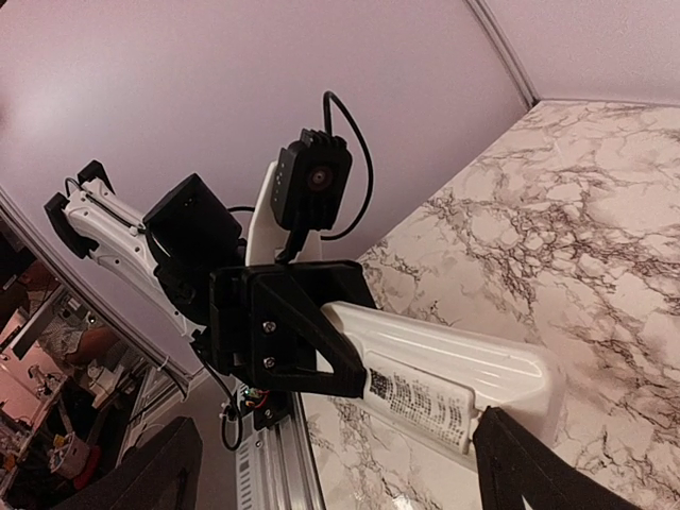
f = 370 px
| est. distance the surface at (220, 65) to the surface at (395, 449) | 65.6 cm |
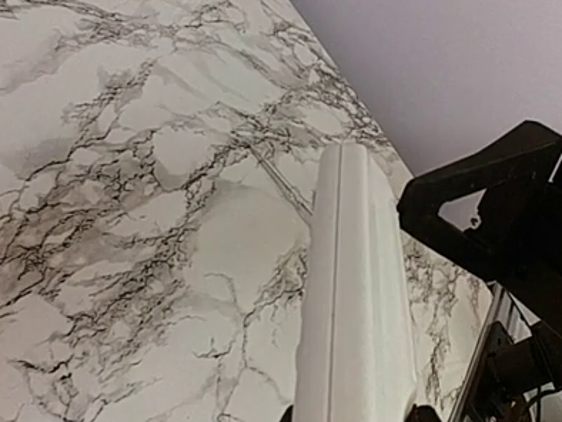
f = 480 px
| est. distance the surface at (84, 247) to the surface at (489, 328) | 52.0 cm |
